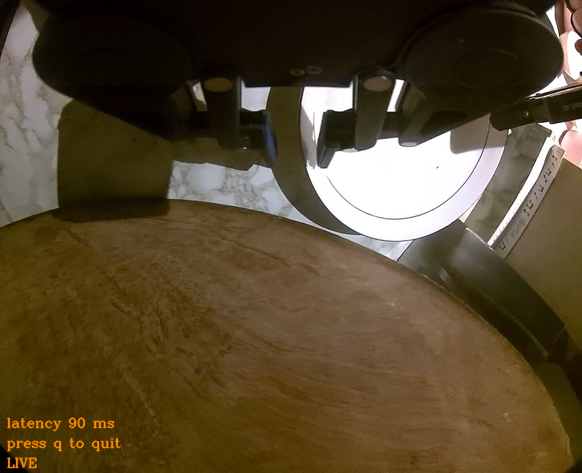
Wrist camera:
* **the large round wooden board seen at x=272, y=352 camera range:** 9.7 centimetres.
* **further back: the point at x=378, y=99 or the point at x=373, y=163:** The point at x=373, y=163.
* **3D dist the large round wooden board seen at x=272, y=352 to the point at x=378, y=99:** 9.4 centimetres.
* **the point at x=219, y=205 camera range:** 20.1 centimetres.
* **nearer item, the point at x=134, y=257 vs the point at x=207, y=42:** The point at x=207, y=42.
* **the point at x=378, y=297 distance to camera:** 14.2 centimetres.
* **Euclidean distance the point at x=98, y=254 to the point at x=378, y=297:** 15.5 centimetres.
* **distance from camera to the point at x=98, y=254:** 11.6 centimetres.
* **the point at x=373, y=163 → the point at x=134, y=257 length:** 16.6 centimetres.
